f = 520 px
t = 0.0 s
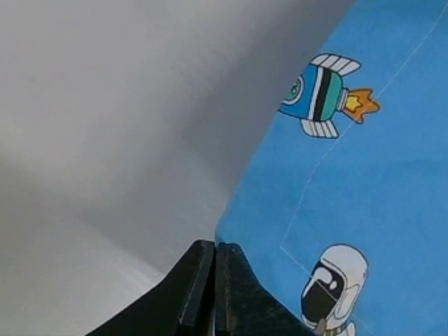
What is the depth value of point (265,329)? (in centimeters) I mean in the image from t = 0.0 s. Somewhere near 8.2 cm.
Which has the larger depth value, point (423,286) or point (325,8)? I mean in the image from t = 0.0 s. It would be point (325,8).
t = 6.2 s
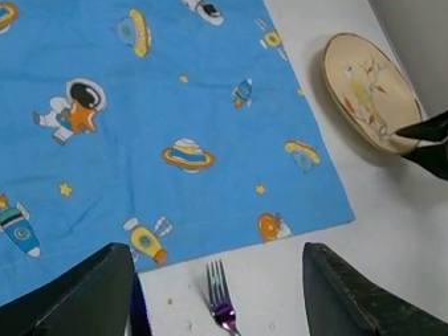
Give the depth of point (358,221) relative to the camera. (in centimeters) 62.4 cm or so.
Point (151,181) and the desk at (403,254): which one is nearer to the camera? Point (151,181) is the nearer one.
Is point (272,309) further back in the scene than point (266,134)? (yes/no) no
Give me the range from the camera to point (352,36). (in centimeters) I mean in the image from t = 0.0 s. The depth is 19.3 cm.
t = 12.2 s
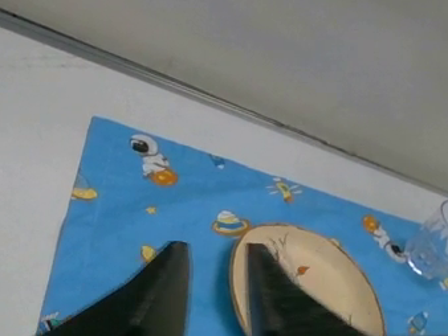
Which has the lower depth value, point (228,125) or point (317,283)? Looks like point (317,283).
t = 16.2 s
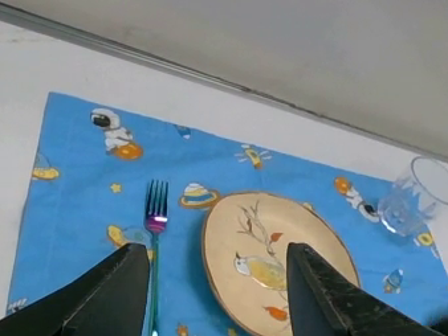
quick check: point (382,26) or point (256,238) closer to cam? It looks like point (256,238) is nearer.
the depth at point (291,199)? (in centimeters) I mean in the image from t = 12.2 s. It's roughly 69.7 cm from the lens.
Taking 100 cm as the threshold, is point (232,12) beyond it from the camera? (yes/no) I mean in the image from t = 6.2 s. no
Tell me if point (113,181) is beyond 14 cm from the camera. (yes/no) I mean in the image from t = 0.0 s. yes
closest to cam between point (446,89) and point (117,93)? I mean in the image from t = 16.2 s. Point (117,93) is closer.
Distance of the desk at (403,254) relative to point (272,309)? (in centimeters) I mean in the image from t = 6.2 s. Just about 24.7 cm.
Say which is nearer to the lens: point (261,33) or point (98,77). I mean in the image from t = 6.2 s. I'd say point (98,77).
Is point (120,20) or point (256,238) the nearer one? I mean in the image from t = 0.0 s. Closer: point (256,238)
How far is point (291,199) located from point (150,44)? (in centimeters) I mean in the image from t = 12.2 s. Looks like 29.4 cm.
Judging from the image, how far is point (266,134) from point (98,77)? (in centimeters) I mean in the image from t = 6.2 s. Estimated: 20.2 cm.
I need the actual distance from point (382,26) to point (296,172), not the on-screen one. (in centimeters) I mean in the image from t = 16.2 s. Looks like 25.5 cm.
